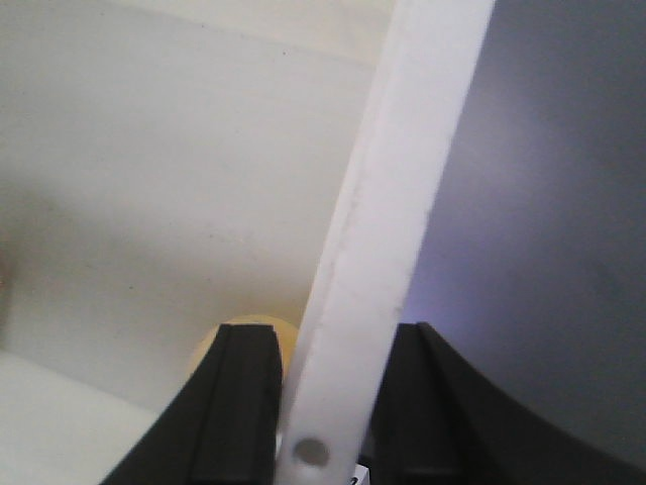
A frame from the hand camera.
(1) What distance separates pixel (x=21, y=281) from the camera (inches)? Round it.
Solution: About 14 inches.
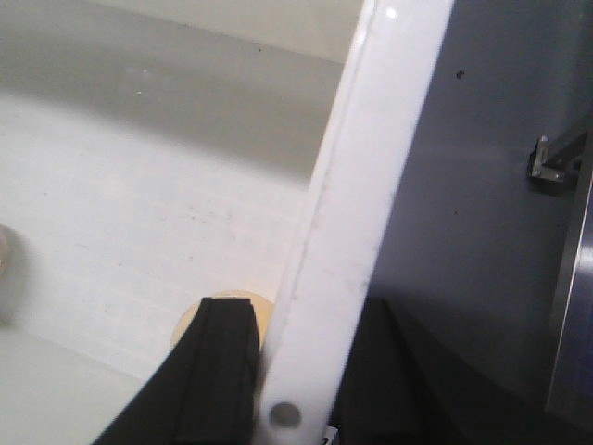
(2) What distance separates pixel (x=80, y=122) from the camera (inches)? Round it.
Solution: About 14 inches.
